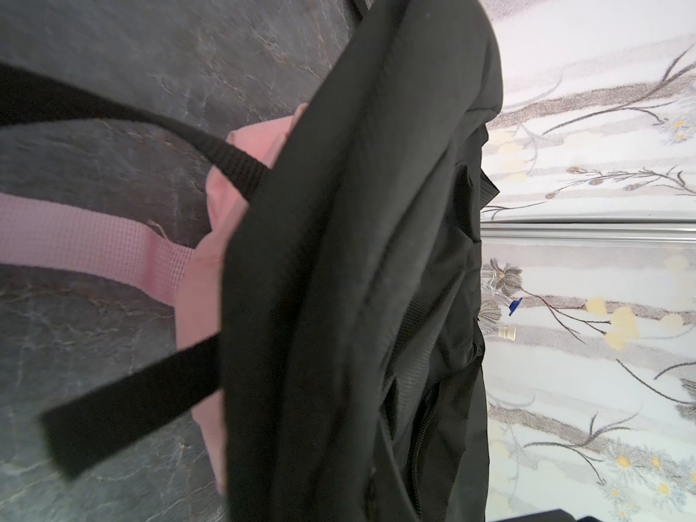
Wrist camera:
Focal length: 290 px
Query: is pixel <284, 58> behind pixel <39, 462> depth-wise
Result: Yes.
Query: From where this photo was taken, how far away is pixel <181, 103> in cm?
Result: 13.1
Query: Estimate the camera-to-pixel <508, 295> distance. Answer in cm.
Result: 73.7
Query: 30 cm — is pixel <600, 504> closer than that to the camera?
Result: No.
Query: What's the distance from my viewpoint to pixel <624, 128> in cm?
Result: 41.0
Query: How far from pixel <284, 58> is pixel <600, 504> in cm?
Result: 88.1
